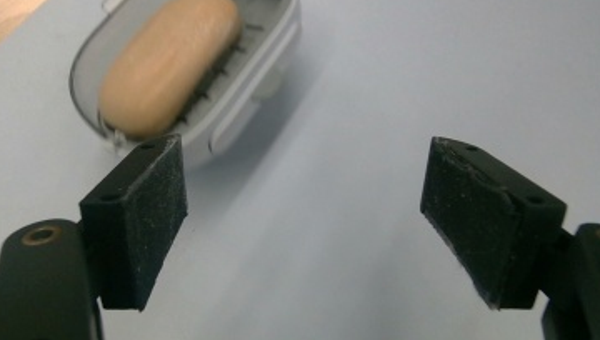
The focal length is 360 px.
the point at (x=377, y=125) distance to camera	0.236 meters.
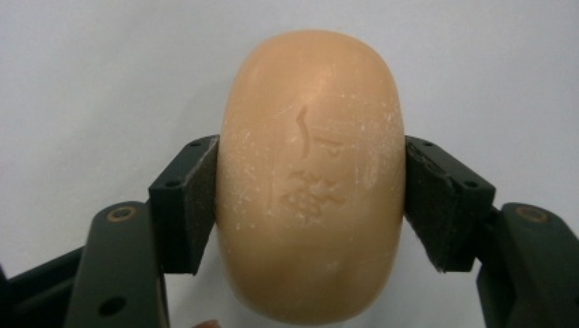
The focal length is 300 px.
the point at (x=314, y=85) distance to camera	0.076 meters.
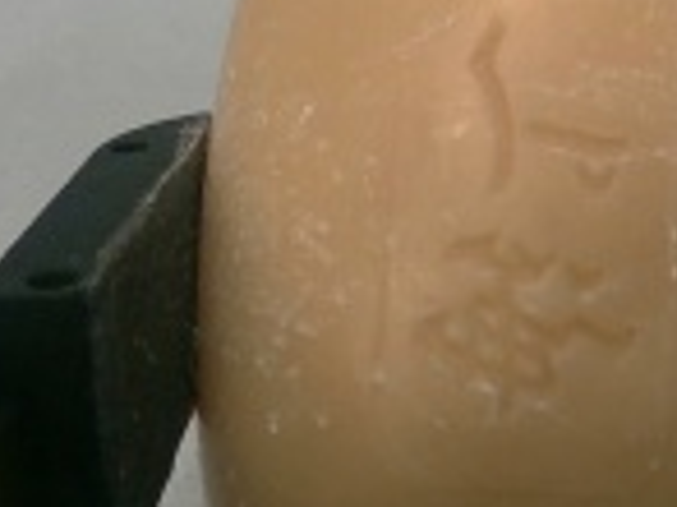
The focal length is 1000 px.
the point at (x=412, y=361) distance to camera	0.073 meters.
